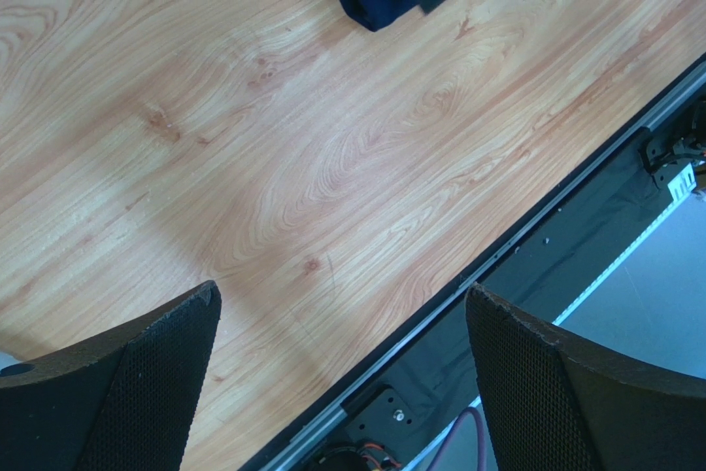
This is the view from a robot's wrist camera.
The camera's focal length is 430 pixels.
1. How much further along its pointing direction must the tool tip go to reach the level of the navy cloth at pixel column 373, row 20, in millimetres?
The navy cloth at pixel column 373, row 20: 289 millimetres.
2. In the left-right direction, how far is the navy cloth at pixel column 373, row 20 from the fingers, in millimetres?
Something like 24 millimetres to the right.
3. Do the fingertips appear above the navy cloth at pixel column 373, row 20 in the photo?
No.
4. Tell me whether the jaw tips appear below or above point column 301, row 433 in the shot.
The jaw tips appear above point column 301, row 433 in the shot.
